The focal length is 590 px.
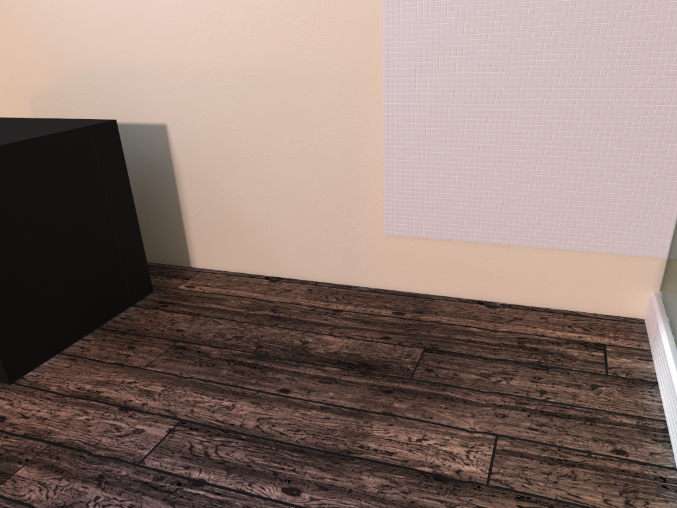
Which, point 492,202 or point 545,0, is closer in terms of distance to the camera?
point 545,0

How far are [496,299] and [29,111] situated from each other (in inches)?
93.7

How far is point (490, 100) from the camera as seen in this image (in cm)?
211

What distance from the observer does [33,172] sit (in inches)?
77.9

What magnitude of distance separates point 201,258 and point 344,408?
1.37 meters

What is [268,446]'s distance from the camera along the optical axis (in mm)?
1668

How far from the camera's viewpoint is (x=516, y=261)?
2.34 metres

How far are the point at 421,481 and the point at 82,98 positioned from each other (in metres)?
2.29

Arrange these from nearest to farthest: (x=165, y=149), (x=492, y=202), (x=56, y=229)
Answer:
(x=56, y=229), (x=492, y=202), (x=165, y=149)

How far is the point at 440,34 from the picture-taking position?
6.83ft

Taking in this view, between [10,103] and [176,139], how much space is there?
37.0 inches

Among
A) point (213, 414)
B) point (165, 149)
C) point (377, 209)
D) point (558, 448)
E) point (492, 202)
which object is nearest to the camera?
point (558, 448)

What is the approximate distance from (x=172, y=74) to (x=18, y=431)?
155cm

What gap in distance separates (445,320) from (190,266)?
1.34 meters

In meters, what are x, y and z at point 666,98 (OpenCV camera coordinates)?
(1.07, -0.58, 1.92)

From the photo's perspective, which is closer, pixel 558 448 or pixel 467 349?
pixel 558 448

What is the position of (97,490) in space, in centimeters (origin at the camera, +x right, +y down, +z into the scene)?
(-63, 56, 154)

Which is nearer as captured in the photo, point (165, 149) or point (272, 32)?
point (272, 32)

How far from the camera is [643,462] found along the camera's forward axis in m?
1.56

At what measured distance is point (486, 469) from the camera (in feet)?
5.11

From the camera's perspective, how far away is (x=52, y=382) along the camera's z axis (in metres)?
2.01

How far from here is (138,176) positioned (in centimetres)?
280

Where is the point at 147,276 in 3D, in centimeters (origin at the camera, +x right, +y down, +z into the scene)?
(-85, 0, 262)
